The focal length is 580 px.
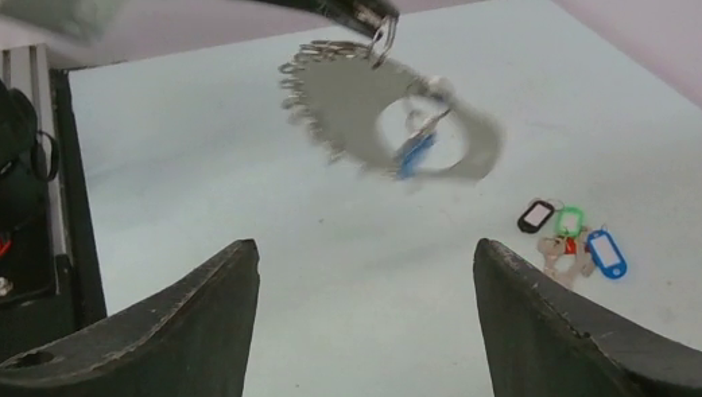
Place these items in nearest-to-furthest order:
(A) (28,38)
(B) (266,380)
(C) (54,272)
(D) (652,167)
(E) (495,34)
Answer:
(B) (266,380) → (C) (54,272) → (D) (652,167) → (A) (28,38) → (E) (495,34)

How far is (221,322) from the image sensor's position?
11.1cm

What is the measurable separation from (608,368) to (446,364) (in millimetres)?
392

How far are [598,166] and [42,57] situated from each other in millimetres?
671

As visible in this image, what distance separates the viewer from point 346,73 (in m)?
0.24

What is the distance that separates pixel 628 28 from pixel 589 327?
81.3 cm

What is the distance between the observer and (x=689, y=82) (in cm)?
71.5

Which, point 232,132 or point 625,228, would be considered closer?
point 625,228

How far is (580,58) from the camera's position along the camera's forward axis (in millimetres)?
771

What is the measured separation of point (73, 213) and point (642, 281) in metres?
0.52

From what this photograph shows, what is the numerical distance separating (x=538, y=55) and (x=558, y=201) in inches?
11.03

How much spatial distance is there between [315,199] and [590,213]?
271 mm

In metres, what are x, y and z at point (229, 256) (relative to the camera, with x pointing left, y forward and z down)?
(0.026, 0.128, 0.013)

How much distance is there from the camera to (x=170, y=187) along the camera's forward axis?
0.57m

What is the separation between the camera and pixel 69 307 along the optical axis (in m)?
0.46

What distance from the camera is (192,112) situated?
0.66 metres

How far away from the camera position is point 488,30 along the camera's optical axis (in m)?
0.82

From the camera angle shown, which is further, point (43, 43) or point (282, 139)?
point (43, 43)

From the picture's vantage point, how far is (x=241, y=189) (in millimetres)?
572

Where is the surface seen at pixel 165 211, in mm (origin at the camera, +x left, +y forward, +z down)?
(174, 548, 12)

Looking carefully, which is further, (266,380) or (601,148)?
(601,148)

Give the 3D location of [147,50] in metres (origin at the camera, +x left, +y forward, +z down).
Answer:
(0.276, 0.791, -0.202)

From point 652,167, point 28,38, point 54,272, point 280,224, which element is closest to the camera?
point 54,272
